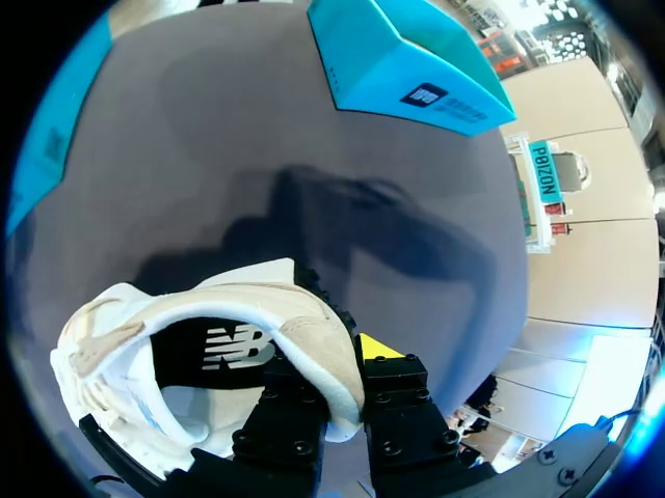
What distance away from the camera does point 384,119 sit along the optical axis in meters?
0.286

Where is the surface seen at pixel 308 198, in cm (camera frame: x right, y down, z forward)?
(-4.3, -6.2, 23.4)

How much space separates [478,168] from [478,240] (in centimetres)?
17.6

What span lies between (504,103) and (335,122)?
1.299ft

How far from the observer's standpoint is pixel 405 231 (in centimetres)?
29.9

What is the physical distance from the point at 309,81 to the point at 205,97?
142 mm

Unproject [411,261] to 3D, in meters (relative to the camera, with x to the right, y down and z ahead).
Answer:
(0.093, 0.010, 0.304)

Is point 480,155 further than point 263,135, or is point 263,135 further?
point 480,155

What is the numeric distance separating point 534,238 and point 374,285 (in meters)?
1.894

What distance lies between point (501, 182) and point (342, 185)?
0.515 m

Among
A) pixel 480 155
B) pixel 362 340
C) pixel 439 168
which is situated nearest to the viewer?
pixel 362 340

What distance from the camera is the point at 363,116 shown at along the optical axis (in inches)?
10.57

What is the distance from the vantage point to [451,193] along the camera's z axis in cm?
35.5

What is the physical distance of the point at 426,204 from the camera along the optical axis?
32.0cm

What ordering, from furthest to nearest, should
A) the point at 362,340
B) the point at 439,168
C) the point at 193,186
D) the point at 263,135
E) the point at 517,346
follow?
1. the point at 517,346
2. the point at 439,168
3. the point at 263,135
4. the point at 193,186
5. the point at 362,340

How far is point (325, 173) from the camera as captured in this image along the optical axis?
9.57 inches

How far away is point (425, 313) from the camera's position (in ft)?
1.048

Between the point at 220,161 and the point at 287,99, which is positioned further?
the point at 287,99

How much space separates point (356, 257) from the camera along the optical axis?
0.262 meters

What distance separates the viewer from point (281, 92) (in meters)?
0.213

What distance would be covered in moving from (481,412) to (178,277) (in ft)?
9.013

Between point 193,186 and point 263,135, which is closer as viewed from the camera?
point 193,186

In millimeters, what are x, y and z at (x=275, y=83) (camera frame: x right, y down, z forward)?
(-93, -223, 208)
